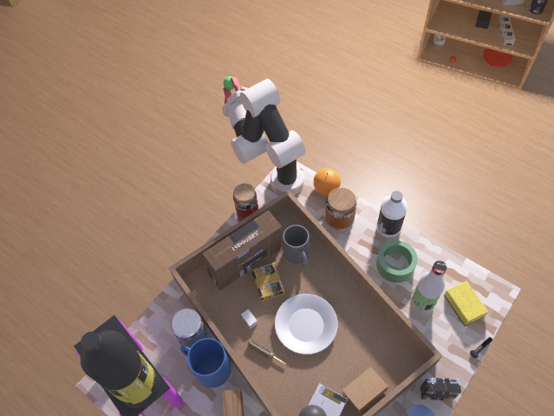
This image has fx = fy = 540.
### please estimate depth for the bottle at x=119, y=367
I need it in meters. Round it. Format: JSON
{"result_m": 0.9}

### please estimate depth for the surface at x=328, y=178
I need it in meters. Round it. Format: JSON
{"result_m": 1.5}

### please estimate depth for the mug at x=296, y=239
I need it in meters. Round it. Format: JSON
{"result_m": 1.5}

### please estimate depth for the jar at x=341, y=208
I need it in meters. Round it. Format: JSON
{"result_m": 1.5}

